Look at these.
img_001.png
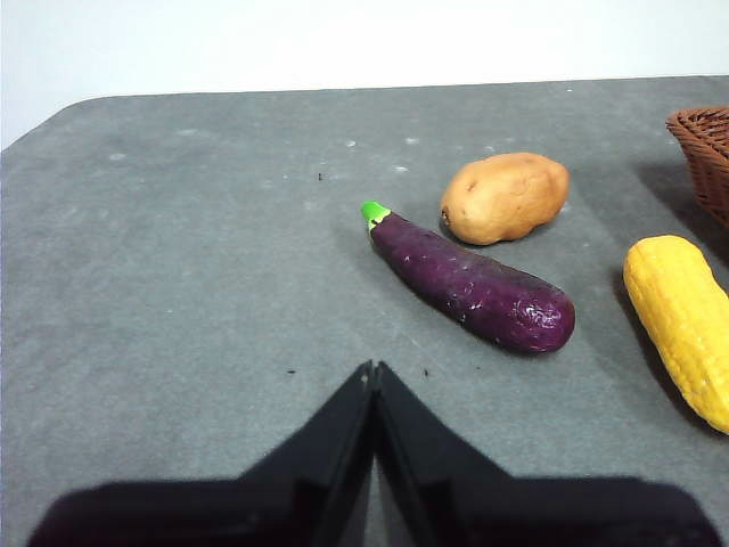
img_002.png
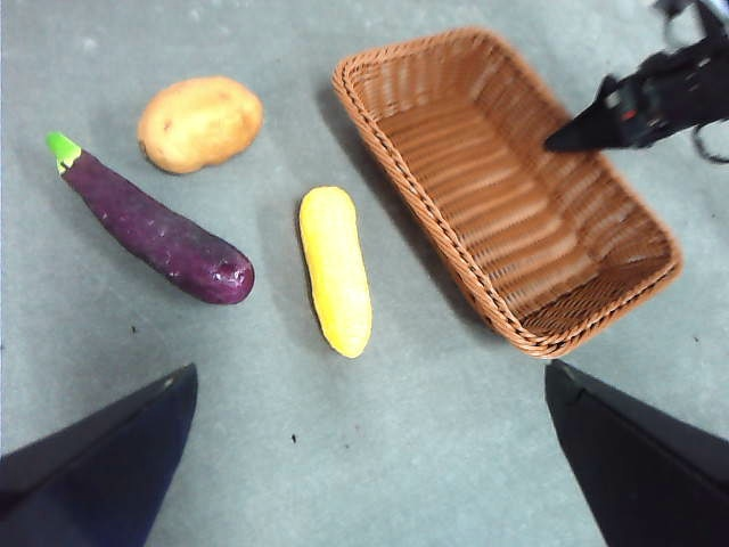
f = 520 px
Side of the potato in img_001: right.
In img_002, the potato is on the left.
